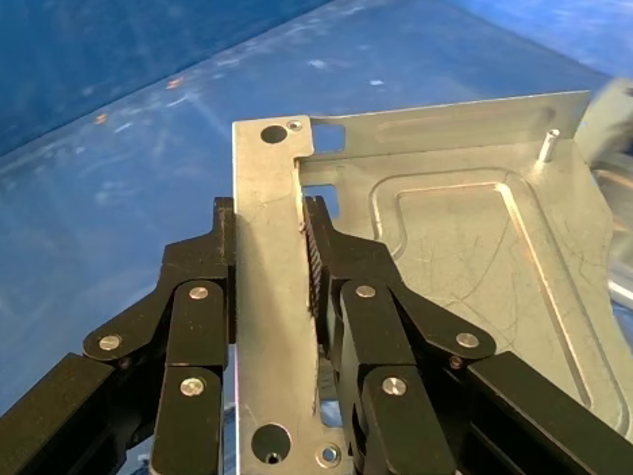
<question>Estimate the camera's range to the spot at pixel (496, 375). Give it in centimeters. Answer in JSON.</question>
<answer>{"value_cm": 10.4}</answer>
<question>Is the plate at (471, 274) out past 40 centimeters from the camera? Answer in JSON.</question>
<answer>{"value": false}</answer>
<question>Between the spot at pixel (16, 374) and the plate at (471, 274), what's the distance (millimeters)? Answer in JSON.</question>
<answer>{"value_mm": 184}</answer>
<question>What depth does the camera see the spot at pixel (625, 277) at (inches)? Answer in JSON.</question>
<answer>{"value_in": 9.4}</answer>
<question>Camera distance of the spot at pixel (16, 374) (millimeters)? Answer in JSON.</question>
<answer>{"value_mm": 234}</answer>
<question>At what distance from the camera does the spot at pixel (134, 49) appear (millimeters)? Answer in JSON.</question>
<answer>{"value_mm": 350}</answer>
